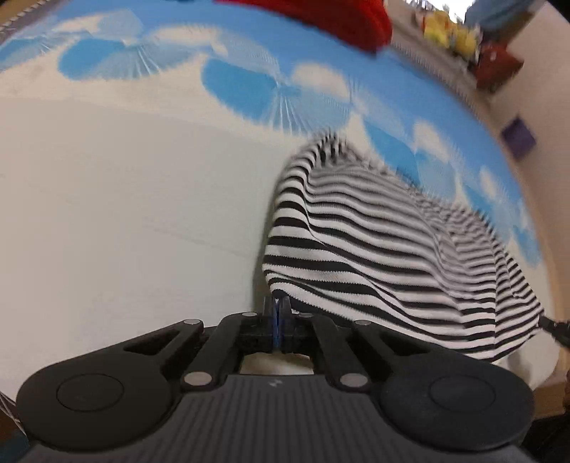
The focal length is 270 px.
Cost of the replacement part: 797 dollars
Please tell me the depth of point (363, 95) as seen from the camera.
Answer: 50.0 cm.
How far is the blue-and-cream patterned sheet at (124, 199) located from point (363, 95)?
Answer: 51.6 cm.
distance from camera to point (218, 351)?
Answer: 7.5 cm.
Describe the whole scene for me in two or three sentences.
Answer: A piece of striped fabric lies bunched up on a wide, pale surface with a blue and cream pattern along its far side. A dark two-fingered gripper reaches in from the near edge. Some red material and other colorful items can be seen beyond the far edge.
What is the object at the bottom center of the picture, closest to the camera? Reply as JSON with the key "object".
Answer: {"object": "black robot gripper"}
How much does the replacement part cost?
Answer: 797 dollars
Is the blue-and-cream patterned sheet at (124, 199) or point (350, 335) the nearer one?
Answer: Point (350, 335).
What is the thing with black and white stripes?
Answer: It is a crumpled piece of cloth, possibly a garment.
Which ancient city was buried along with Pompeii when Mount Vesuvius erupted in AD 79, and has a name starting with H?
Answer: Herculaneum
